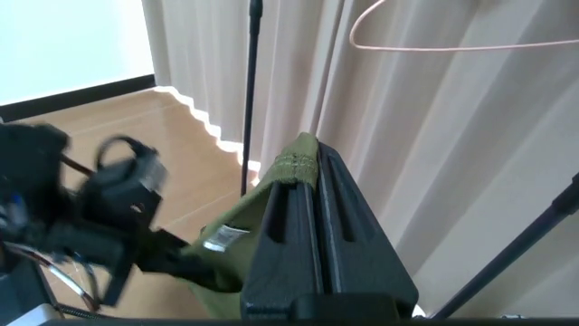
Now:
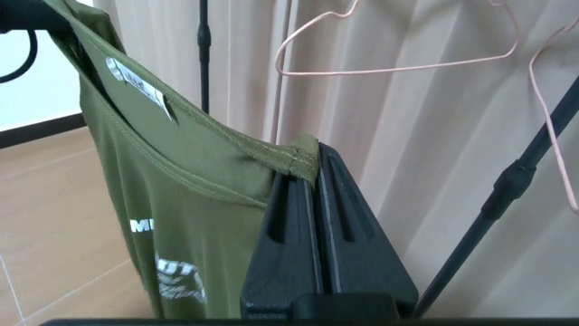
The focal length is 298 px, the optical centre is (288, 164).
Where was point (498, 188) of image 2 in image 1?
[577, 184]
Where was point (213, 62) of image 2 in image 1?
[261, 34]
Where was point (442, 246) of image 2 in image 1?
[487, 236]
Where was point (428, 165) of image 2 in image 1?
[483, 151]
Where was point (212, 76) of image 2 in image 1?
[256, 48]
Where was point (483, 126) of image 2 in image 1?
[555, 113]
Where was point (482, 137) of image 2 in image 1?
[552, 125]
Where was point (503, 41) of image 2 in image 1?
out of view
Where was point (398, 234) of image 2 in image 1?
[439, 221]
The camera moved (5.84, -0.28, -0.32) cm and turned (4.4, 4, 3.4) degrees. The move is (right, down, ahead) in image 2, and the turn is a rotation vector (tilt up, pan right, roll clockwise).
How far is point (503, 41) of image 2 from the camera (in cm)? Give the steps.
In image 1: out of view, so can't triangulate
Estimated depth ≈ 47.8 cm
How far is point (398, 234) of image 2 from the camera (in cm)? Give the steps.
In image 1: (439, 221)
Lens distortion: small
Corrected for the turn = (439, 221) rotated by (-4.4, -4, -3.4) degrees = (420, 234)
Shift in x = 420 - 398 = 22 px
Pixels from centre = 420 - 288 = 132 px
Depth = (focal length * move right - pixels from centre * move ahead) / shift = (298 * 5.84 - 132 * (-0.32)) / 22 = (1740.32 - (-42.24)) / 22 = 1782.56 / 22 = 81.0 cm
